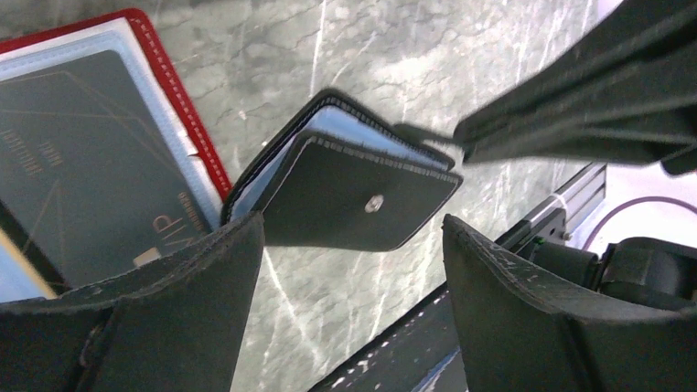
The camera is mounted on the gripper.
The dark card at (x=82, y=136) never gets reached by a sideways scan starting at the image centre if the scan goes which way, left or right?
right
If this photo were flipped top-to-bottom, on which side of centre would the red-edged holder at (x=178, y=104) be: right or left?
left
